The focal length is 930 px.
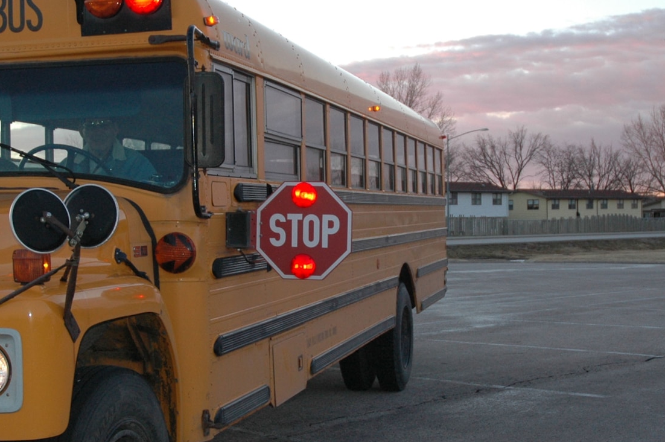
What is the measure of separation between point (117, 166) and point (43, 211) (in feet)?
3.31

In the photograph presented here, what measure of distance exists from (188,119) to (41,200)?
1024 millimetres

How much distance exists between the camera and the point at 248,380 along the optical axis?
449cm

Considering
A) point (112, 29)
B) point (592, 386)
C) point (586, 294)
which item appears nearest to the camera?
point (112, 29)

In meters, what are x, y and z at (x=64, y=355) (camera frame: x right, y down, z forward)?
(-0.83, 0.42, 2.85)

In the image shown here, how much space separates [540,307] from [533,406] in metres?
8.93

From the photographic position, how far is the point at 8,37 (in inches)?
154

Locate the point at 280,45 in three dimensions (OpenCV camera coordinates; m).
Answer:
(-0.30, -1.00, 5.28)

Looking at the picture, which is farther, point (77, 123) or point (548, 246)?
point (548, 246)

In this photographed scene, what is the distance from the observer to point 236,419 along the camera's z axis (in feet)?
14.0

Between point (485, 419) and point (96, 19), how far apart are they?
453 centimetres

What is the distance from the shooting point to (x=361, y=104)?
23.1 feet

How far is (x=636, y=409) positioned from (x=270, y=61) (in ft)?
14.4

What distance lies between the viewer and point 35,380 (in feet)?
9.01

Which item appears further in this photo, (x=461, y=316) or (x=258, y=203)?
(x=461, y=316)

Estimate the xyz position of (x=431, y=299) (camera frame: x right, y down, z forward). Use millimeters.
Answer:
(1038, 832, 9806)

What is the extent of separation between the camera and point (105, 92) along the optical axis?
3.87 metres

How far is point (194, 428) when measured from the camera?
3.87m

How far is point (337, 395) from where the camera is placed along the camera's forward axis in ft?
26.8

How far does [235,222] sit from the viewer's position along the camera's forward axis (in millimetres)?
4290

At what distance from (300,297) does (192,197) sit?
66.4 inches

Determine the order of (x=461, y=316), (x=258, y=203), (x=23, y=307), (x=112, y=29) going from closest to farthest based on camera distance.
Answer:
(x=23, y=307), (x=112, y=29), (x=258, y=203), (x=461, y=316)

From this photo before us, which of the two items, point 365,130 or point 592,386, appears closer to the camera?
point 365,130
